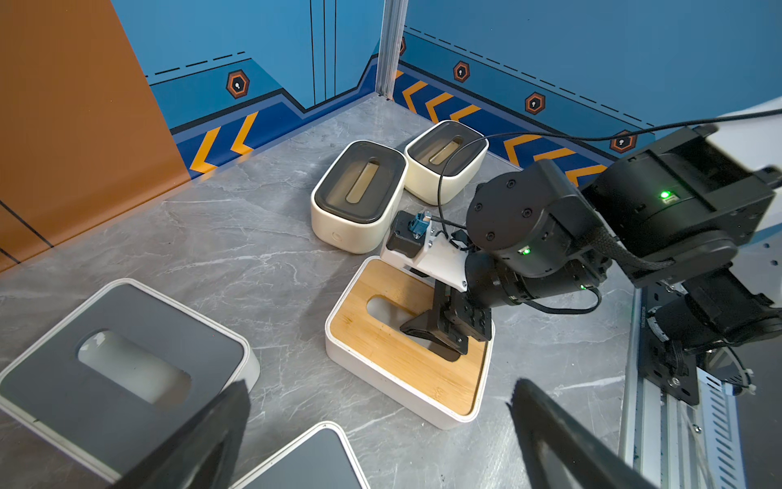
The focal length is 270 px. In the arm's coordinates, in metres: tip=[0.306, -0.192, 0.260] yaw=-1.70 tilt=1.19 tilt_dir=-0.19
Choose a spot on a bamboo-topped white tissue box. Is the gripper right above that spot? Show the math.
Bamboo-topped white tissue box: pixel (405, 368)
Spot straight below the gripper: (353, 454)
Offset right in the image ≈ 0.052 m
Offset up in the image ≈ 0.069 m
Image right, in the arm's axes = (cos(yaw), sin(yaw)) = (cos(-1.70), sin(-1.70)) = (-0.129, -0.992)
Image up, in the arm's axes = (-sin(yaw), cos(yaw)) = (0.992, -0.129)
Move = offset right · image right + offset up · image up = 0.052 · (-0.129, -0.992) + 0.069 · (0.992, -0.129) = (0.062, -0.060) m
Target = tip + move = (0.306, -0.192) + (0.062, -0.060) = (0.368, -0.252) m
Distance to move = √(0.062² + (-0.060)²) = 0.086 m
Lined up (within 0.02 m)? 0.086 ≥ 0.02, so no
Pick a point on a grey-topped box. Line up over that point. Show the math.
Grey-topped box: pixel (118, 364)
Spot straight below the gripper: (353, 454)
Offset right in the image ≈ -0.222 m
Offset up in the image ≈ 0.063 m
Image right, in the arm's axes = (cos(yaw), sin(yaw)) = (cos(-1.70), sin(-1.70)) = (-0.129, -0.992)
Image up, in the arm's axes = (-sin(yaw), cos(yaw)) = (0.992, -0.129)
Move = offset right · image right + offset up · image up = -0.222 · (-0.129, -0.992) + 0.063 · (0.992, -0.129) = (0.091, 0.212) m
Target = tip + move = (0.306, -0.192) + (0.091, 0.212) = (0.397, 0.020) m
Distance to move = √(0.091² + 0.212²) = 0.231 m
Lined up before the move (within 0.02 m)? 0.231 ≥ 0.02, so no
